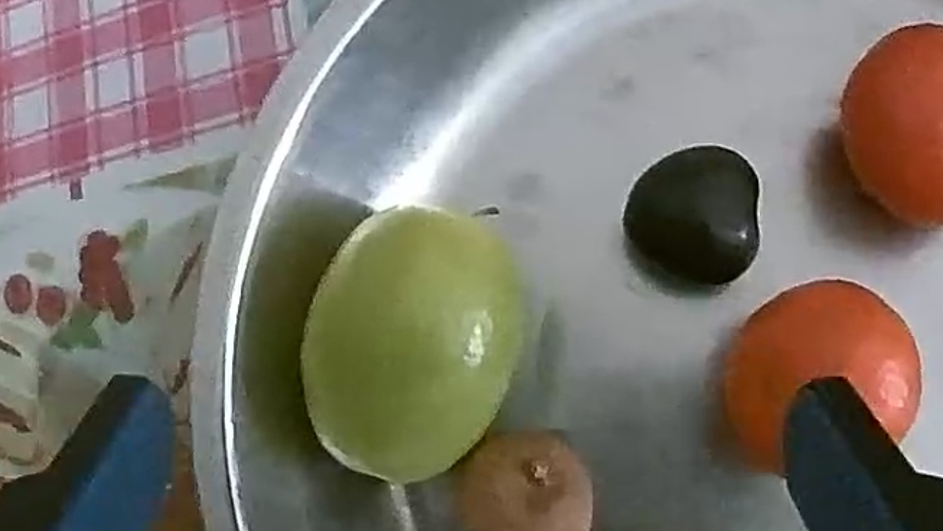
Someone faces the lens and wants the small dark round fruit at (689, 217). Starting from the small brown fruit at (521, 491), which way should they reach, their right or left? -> left
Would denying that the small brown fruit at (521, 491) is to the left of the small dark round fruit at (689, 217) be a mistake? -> yes
